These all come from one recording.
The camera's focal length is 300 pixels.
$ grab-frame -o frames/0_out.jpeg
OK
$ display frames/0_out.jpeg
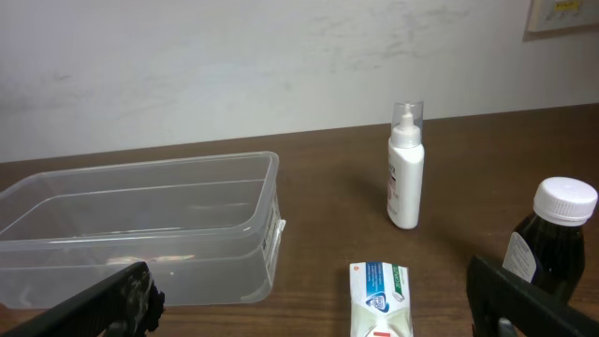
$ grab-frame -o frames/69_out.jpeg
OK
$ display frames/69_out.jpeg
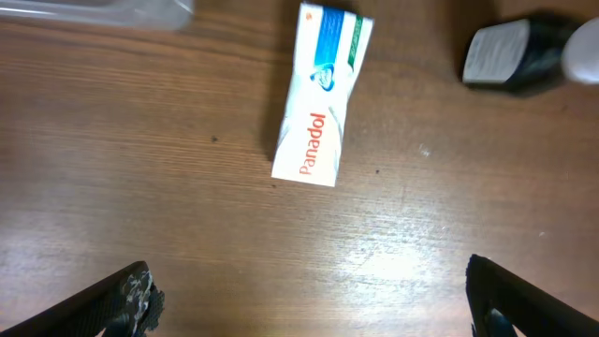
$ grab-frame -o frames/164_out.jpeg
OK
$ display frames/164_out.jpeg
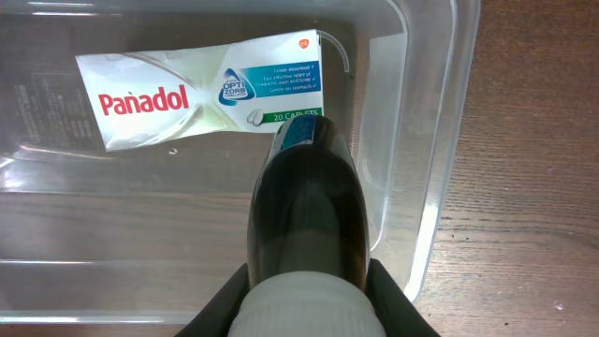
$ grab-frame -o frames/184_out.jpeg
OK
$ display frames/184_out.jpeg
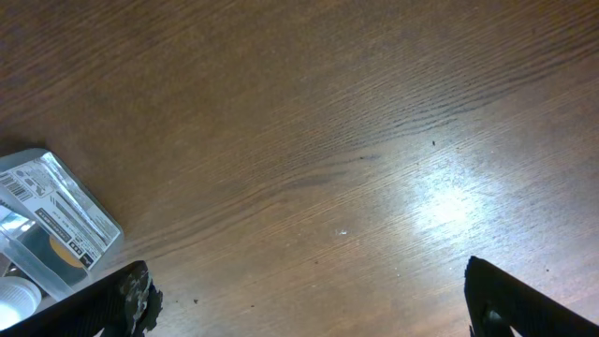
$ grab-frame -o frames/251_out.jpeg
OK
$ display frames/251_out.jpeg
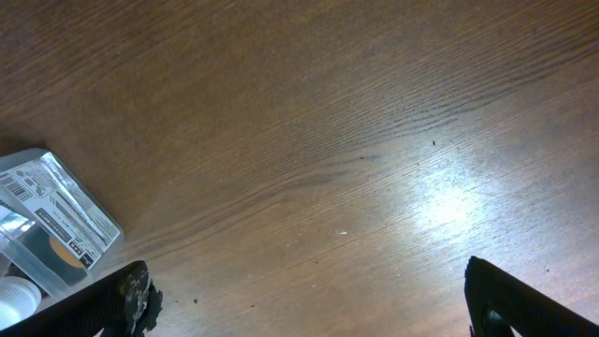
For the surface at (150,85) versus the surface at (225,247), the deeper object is the surface at (225,247).
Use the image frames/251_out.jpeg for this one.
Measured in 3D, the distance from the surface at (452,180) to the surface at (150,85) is 29.1 centimeters.
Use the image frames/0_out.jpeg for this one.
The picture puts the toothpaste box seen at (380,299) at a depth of 23.5 centimeters.
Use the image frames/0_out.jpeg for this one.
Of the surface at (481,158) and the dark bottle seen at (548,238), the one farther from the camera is the surface at (481,158).
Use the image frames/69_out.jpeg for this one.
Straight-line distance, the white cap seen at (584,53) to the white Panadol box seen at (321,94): 13.5 centimeters.
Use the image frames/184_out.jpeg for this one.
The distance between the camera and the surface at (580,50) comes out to 26.2 centimeters.
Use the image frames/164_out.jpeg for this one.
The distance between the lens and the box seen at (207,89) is 15.0 centimeters.
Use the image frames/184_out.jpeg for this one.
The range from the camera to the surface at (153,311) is 33.3 centimeters.
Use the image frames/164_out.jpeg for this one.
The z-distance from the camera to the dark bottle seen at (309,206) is 7.9 centimeters.
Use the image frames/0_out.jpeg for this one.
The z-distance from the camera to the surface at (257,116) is 62.0 centimeters.
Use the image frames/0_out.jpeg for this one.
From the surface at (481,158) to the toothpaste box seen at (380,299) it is 32.2 centimeters.
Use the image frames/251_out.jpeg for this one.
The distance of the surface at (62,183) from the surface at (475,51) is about 36.5 centimeters.
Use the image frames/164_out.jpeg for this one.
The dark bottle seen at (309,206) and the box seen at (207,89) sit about 9.8 centimeters from each other.
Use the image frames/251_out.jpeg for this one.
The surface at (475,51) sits 25.7 centimeters from the camera.
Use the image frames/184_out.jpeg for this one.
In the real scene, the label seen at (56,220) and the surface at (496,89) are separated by 37.8 centimeters, point to point.
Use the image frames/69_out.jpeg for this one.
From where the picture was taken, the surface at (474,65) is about 22.2 centimeters away.
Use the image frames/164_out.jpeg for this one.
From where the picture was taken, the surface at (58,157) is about 20.2 centimeters away.
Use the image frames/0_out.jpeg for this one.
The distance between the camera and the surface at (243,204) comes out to 38.0 centimeters.
